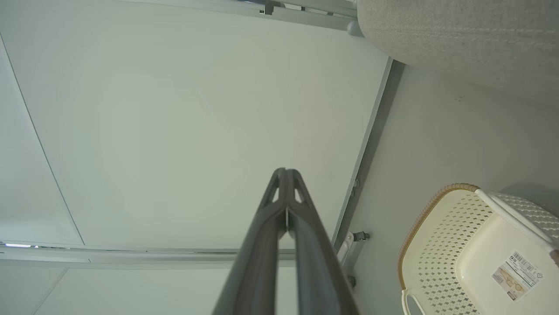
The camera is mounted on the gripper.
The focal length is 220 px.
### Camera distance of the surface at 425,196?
about 60.1cm

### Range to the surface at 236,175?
about 83.5cm

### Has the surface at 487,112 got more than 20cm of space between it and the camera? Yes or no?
yes

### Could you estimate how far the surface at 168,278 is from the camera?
about 82.1cm

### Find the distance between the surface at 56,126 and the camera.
about 68.6cm

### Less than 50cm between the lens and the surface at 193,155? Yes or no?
no

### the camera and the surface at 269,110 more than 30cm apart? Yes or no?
yes

